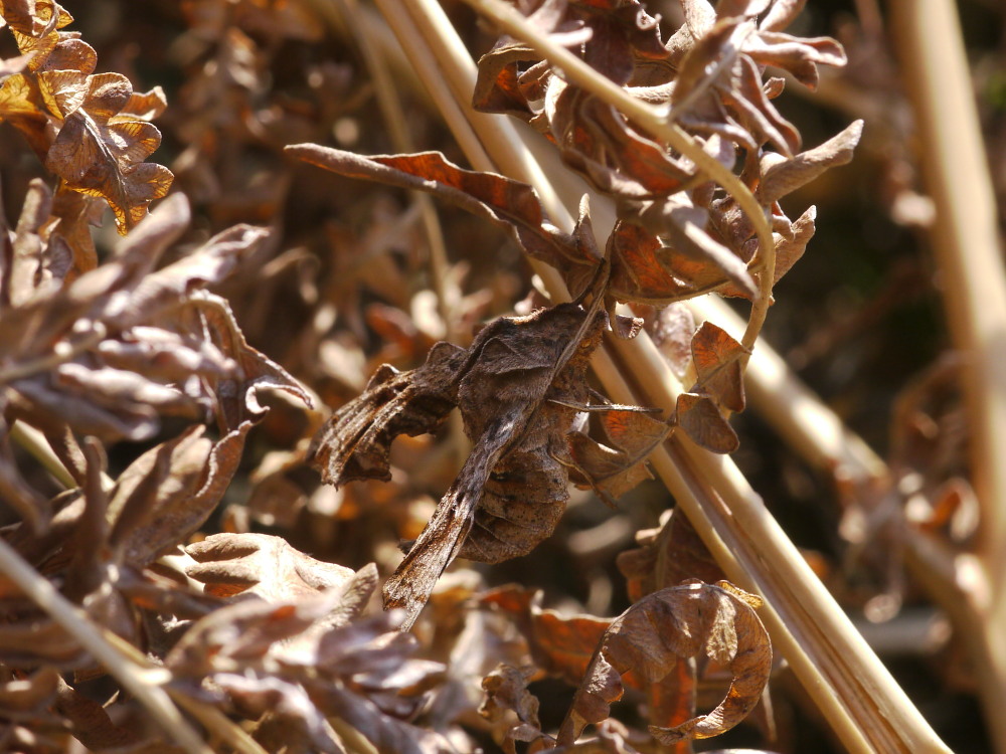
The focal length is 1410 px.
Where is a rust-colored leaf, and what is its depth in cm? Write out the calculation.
Pixel: (458, 192)
Endpoints: (289, 147), (597, 261)
Size in pixels = √((597 - 289)² + (261 - 147)²) = 328 px
Actual size ≈ 2.7 cm
Distance from the camera = focal length · actual size / size in pixels = 1410 · 2.7 / 328 = 11.6 cm
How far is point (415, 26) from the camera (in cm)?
12.8
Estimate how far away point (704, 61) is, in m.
0.098
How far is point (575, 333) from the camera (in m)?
0.115
